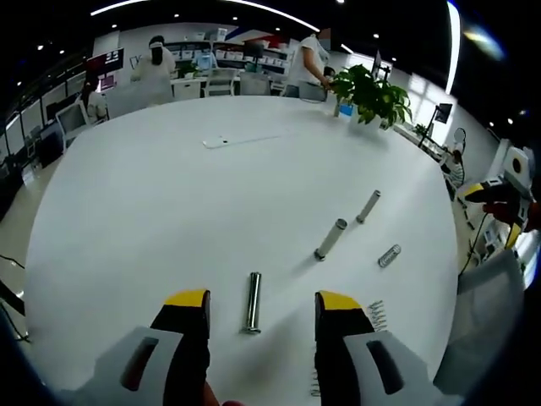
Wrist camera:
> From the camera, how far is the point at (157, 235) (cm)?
18.0 centimeters
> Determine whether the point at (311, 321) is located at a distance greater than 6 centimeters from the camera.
Yes
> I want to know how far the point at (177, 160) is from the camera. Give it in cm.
29.5 centimeters
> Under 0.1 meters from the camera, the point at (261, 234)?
No
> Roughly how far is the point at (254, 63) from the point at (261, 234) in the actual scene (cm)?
430.0 centimeters
